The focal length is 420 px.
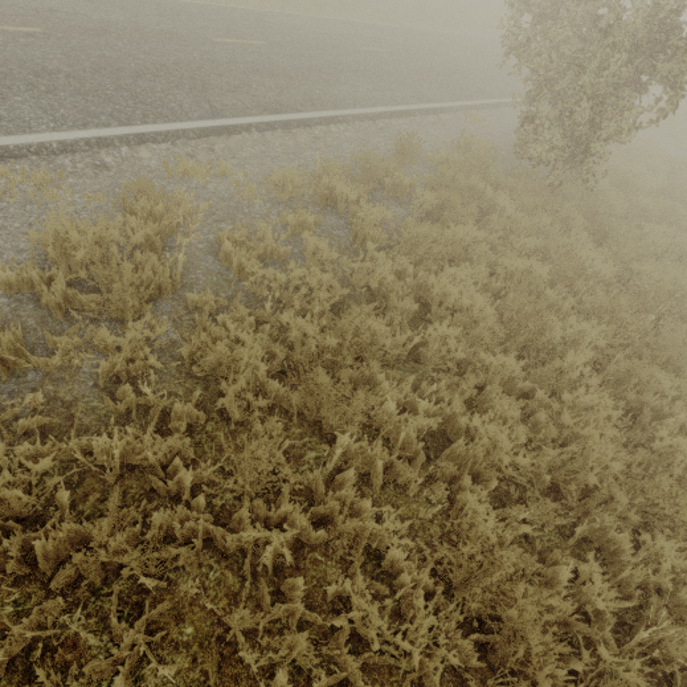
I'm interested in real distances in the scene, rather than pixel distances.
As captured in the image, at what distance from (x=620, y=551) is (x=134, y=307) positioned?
15.9 feet

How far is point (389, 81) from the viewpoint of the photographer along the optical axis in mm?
11297

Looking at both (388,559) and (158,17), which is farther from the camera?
(158,17)

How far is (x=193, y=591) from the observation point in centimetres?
288

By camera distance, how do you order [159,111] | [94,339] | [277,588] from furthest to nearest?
[159,111], [94,339], [277,588]

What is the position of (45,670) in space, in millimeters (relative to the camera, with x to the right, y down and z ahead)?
(-1705, 1871, 2454)

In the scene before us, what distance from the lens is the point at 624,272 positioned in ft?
23.7

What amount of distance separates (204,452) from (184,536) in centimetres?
74

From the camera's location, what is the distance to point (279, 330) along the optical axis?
15.3ft

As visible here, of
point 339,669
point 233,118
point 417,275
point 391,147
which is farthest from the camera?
point 391,147

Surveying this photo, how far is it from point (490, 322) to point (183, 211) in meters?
3.93

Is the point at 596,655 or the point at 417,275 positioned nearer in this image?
the point at 596,655

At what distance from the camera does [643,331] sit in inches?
237

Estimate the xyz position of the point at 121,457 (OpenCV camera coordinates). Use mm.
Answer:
(-1708, 873, 3283)

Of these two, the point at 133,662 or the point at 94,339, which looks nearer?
the point at 133,662

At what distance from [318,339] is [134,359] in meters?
1.63

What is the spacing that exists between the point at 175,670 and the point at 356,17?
21913 millimetres

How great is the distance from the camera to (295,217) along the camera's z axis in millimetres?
5580

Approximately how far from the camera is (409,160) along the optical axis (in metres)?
8.21

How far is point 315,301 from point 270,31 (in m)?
10.8

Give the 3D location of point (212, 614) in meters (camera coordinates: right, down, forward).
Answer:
(-0.86, 1.79, 2.82)

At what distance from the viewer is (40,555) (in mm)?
2617

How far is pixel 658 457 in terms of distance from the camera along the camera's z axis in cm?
447
